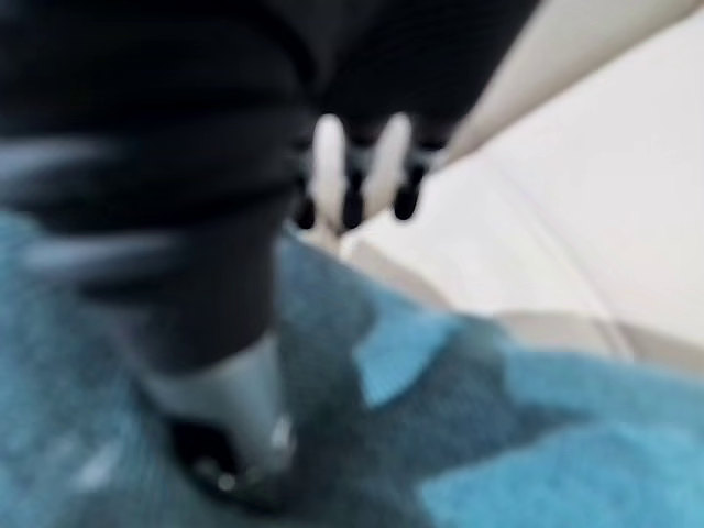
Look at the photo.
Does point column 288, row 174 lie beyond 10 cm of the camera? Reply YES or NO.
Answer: NO
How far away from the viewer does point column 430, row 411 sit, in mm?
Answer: 101 mm from the camera.
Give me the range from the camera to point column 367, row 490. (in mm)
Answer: 91 mm, roughly.
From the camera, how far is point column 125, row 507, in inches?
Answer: I'd say 3.0 in.
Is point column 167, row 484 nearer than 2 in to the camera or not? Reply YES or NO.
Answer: NO
